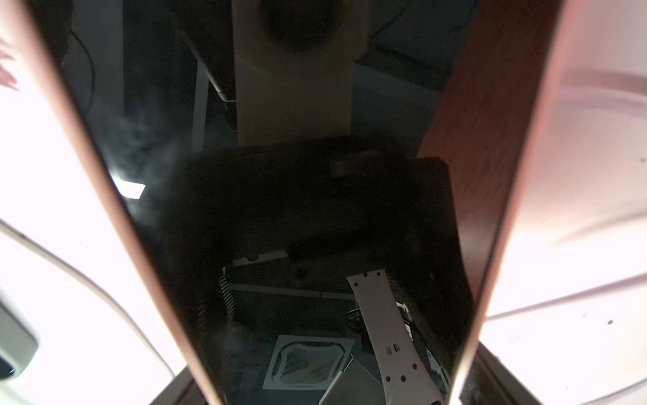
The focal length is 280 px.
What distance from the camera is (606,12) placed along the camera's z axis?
7.0 centimetres

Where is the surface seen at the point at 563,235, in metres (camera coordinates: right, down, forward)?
(0.098, 0.012, 0.112)

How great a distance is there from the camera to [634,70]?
0.078 m

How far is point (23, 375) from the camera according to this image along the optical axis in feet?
0.495

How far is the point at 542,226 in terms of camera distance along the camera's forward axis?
4.28 inches

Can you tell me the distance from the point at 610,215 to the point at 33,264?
222mm

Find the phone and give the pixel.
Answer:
(290,203)

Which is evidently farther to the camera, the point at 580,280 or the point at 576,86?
the point at 580,280

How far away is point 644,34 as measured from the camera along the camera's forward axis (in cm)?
7.2

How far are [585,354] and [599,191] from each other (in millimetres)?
118

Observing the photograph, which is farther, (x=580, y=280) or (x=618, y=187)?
(x=580, y=280)

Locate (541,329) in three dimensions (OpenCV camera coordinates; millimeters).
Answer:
(116, 63, 147)

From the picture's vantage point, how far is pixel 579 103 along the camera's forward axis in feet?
0.271

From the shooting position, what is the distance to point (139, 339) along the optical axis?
139mm

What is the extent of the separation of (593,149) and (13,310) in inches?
9.01

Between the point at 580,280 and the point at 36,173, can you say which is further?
the point at 580,280

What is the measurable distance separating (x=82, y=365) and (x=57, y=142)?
11.6 cm

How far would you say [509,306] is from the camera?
0.443 ft
